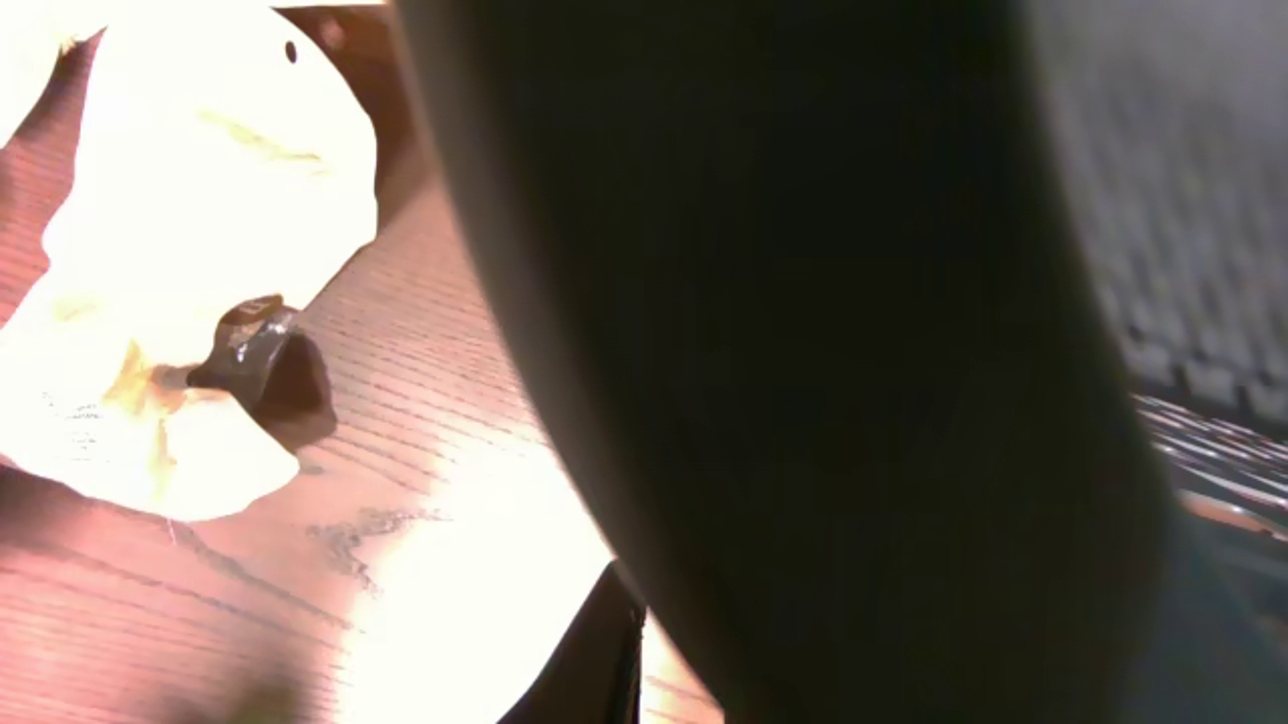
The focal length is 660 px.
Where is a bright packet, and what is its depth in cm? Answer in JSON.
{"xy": [202, 222], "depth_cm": 23.3}
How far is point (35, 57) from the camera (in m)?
0.239
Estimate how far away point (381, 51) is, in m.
0.268
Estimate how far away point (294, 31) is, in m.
0.237
